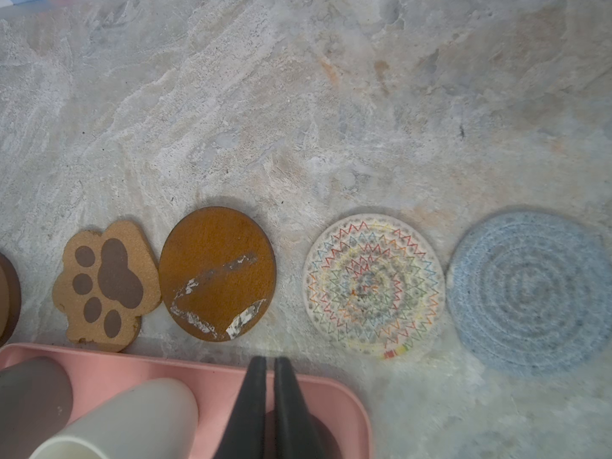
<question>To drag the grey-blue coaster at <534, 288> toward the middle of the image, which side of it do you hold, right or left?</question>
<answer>Left</answer>
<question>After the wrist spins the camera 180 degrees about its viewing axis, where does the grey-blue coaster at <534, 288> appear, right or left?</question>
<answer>Left</answer>
